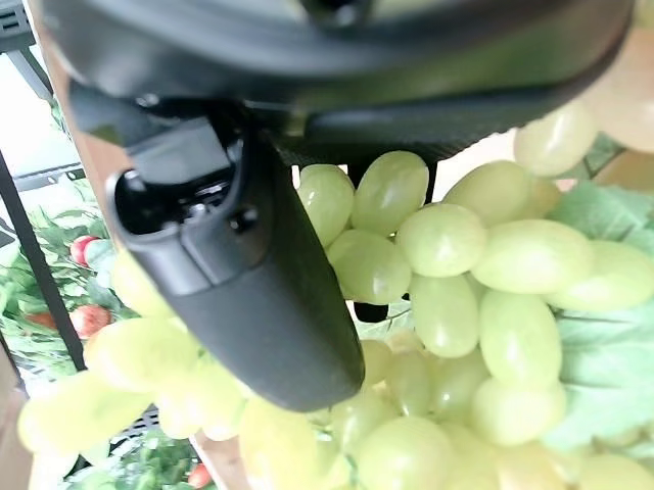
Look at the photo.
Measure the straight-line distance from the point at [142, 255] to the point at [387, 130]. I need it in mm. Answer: 53 mm
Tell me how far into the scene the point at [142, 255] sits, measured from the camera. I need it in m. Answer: 0.055 m
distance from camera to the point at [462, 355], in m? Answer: 0.099 m
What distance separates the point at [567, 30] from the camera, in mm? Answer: 42 mm
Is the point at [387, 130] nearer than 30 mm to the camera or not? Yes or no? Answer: no
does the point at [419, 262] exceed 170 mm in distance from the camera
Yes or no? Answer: no
